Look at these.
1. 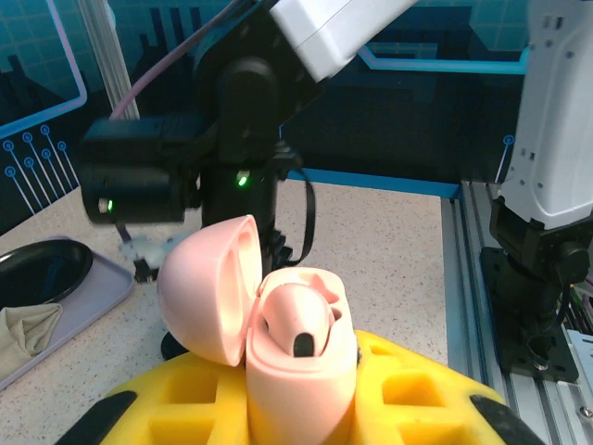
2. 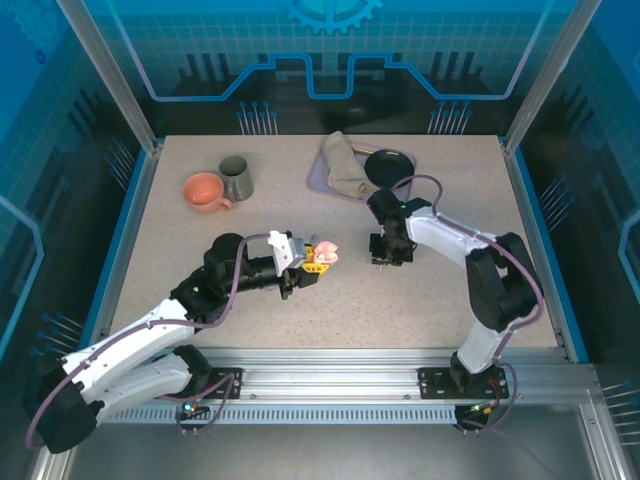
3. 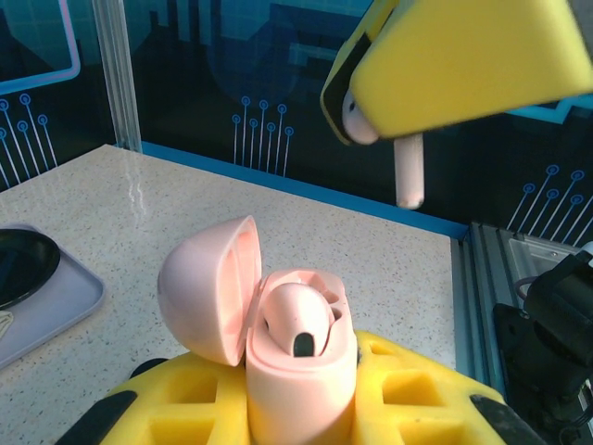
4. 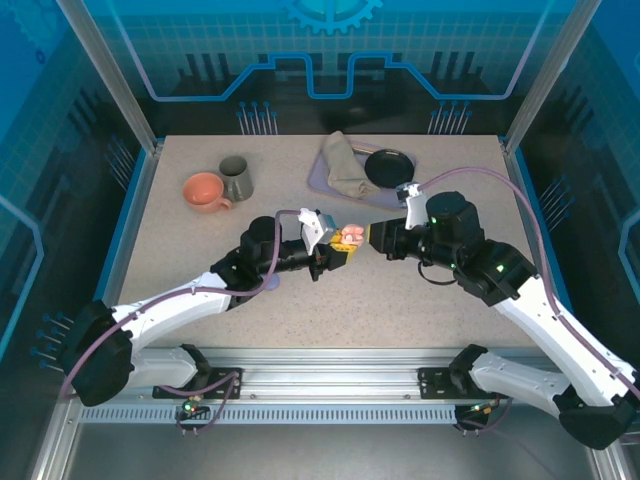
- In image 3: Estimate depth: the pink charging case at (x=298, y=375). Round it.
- 6 centimeters.
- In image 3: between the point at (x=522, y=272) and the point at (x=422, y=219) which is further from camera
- The point at (x=422, y=219).
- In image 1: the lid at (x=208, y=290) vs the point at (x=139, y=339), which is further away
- The point at (x=139, y=339).
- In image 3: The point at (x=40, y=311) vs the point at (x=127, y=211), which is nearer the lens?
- The point at (x=40, y=311).
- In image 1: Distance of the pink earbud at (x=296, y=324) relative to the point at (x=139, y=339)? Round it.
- 42 centimeters.
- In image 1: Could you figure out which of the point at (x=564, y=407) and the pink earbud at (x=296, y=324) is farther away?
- The point at (x=564, y=407).
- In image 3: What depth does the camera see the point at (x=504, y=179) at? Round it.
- 60 centimeters.
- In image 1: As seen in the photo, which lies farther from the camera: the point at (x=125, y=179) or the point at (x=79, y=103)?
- The point at (x=79, y=103).
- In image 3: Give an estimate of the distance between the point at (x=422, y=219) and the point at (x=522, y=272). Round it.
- 18 centimeters.
